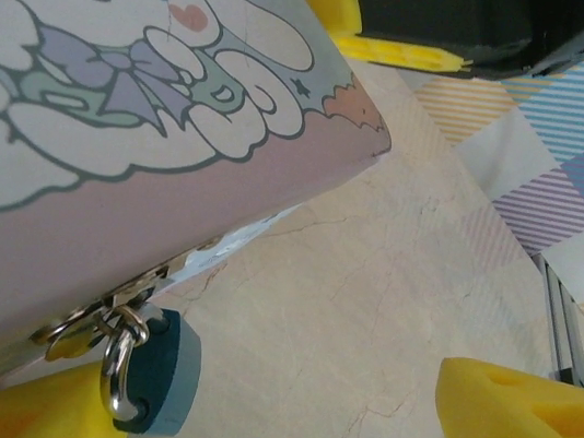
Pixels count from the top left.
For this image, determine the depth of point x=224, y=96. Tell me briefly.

Point x=224, y=96 sits about 6.9 cm away.

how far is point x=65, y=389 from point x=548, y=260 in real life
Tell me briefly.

My estimate is 61.4 cm.

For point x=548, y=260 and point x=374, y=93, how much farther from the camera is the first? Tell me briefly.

by 17.0 cm

